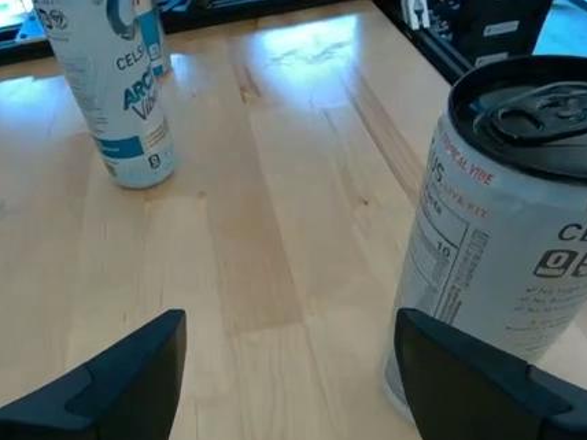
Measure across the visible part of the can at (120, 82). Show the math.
Physical size ≈ 5.3 cm
Opposite edges: (75, 98), (152, 72)
Size in pixels = √((152 - 75)² + (98 - 72)²) = 81 px
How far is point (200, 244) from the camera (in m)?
0.30
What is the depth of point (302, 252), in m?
0.29
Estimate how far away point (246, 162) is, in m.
0.36
